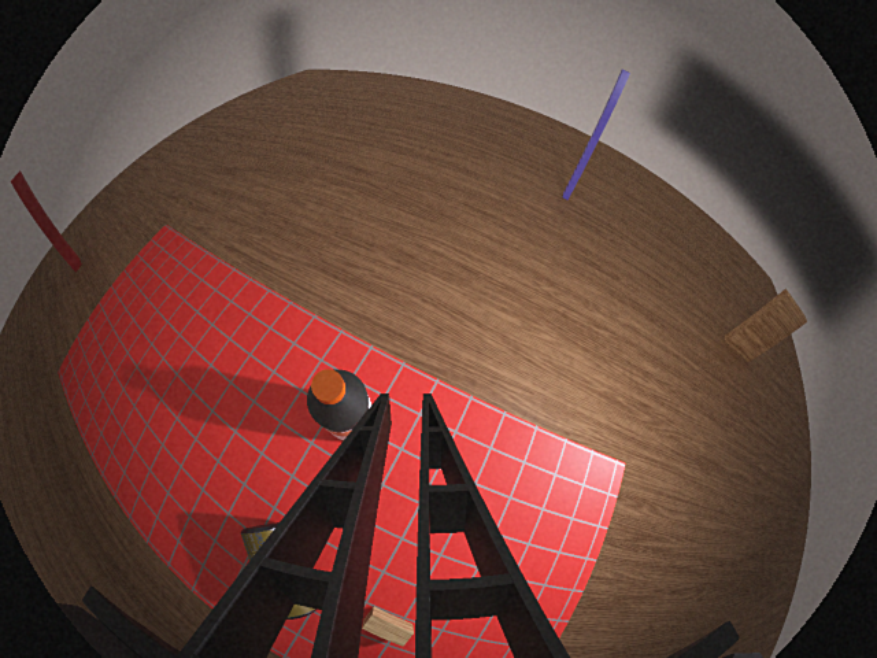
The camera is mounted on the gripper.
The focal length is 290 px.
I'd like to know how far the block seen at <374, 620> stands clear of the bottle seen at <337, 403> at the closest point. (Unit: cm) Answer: 24
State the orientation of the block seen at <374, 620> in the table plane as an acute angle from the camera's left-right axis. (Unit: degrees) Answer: 30
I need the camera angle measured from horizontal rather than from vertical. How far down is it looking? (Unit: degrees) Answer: 60
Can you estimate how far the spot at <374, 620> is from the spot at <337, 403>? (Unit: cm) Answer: 29
